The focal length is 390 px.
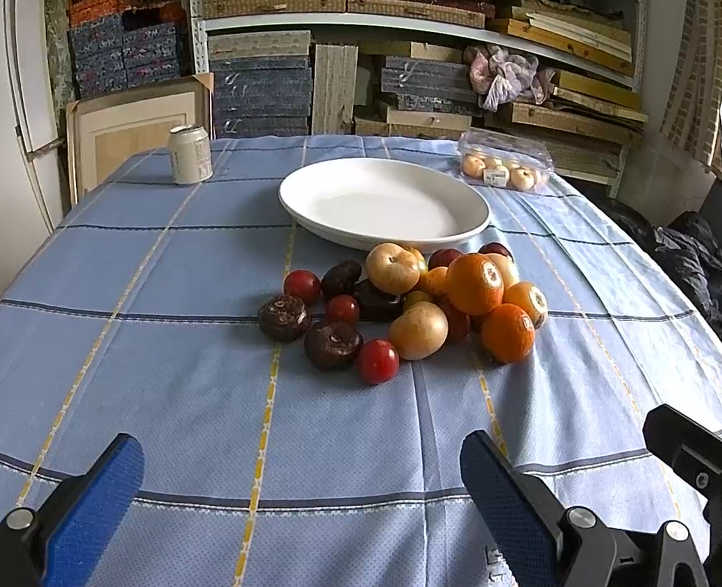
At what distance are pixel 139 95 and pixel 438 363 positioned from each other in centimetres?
154.1

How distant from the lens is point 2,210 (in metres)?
0.96

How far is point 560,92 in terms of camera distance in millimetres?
1289

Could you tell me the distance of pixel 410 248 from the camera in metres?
0.37

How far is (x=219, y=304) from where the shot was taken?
33.5cm

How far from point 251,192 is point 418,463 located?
17.42 inches

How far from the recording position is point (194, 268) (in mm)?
377

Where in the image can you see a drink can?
(191, 153)

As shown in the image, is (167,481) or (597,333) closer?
(167,481)

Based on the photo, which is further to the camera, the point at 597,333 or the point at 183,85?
the point at 183,85

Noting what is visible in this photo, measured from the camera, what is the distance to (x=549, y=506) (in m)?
0.07

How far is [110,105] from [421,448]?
1.65 meters

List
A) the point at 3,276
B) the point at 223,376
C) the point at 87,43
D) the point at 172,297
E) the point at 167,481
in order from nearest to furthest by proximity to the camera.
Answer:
the point at 167,481
the point at 223,376
the point at 172,297
the point at 3,276
the point at 87,43

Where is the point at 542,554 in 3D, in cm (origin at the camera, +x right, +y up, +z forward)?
(4.1, -5.4, 6.4)

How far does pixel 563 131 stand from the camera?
55.61 inches

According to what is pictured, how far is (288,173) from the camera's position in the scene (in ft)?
1.97

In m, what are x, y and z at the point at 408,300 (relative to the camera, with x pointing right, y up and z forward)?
(0.040, -0.006, 0.328)

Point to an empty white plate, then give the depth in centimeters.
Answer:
(385, 203), 51.7 centimeters

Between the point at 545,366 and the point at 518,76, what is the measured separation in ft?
4.73
